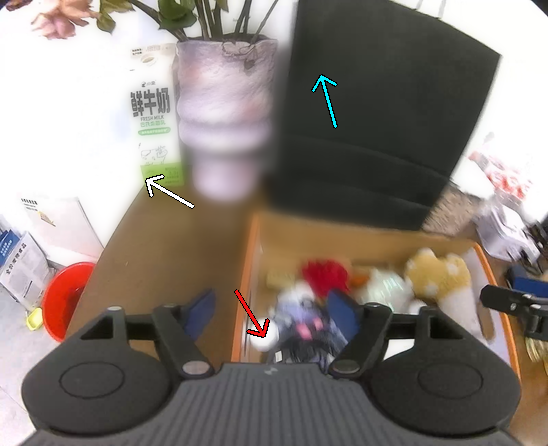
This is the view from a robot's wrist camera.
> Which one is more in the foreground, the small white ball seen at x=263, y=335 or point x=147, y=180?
the small white ball seen at x=263, y=335
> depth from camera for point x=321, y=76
24.6 centimetres
